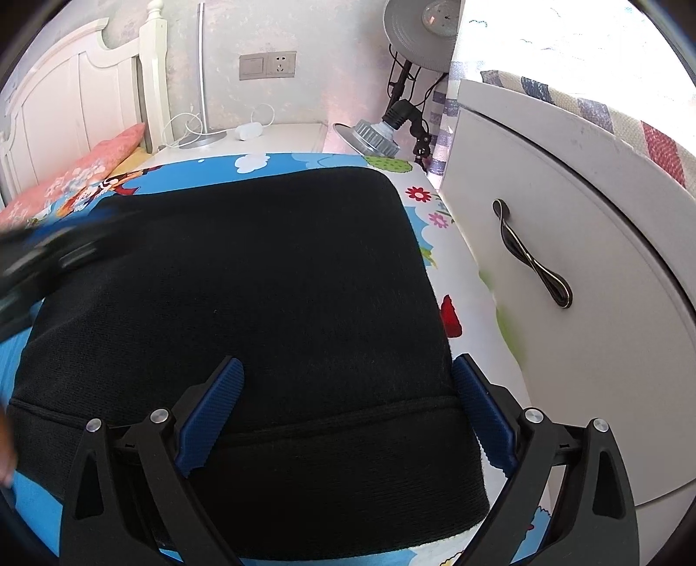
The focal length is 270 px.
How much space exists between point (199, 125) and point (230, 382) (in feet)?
3.029

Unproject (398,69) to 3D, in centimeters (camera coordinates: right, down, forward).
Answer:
(12.3, -55.4, 50.3)

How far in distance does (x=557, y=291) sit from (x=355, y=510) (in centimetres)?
17.2

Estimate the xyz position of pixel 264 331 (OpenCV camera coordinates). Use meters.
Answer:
(-0.039, 0.020, 0.117)

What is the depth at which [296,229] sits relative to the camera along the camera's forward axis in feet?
0.507

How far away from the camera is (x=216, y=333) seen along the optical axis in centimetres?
11.4

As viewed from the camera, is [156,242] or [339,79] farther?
[339,79]

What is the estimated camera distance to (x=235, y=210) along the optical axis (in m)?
0.161

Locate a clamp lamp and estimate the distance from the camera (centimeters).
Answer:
(379, 131), 49.7 centimeters

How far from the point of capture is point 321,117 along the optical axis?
713mm

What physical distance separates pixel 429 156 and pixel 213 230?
52.5 cm

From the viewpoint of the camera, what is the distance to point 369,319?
0.400ft

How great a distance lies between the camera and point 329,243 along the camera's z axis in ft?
0.492

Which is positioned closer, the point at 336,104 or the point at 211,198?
the point at 211,198

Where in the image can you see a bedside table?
(283, 131)

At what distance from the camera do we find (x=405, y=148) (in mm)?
574

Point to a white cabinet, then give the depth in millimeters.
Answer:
(566,196), 130 millimeters

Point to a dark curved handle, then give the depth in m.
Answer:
[527, 258], 0.160 m

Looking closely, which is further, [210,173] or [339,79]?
[339,79]

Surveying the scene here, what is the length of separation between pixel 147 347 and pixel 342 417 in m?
0.101

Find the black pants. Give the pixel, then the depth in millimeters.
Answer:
[261,270], 137 millimeters

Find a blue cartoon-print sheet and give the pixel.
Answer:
(26,492)

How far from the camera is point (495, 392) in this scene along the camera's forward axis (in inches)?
3.06
